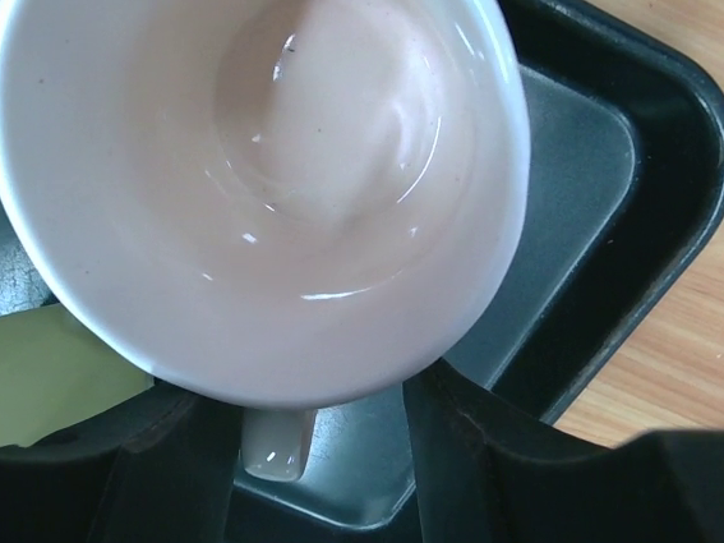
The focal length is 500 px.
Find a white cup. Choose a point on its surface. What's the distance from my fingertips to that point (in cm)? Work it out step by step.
Where the fingertips would meet: at (325, 348), depth ≈ 14.9 cm
White cup: at (134, 212), depth ≈ 11.0 cm
Forward = object depth − fingertip depth = 11.0 − 14.9 = -3.9 cm
Right of the fingertips ≈ -4.1 cm
Down from the fingertips ≈ -3.5 cm
Total distance = √(forward² + right² + down²) = √((-3.9)² + (-4.1)² + (-3.5)²) = 6.7 cm
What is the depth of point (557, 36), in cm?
12.7
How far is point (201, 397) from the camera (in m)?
0.098
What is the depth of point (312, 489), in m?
0.229
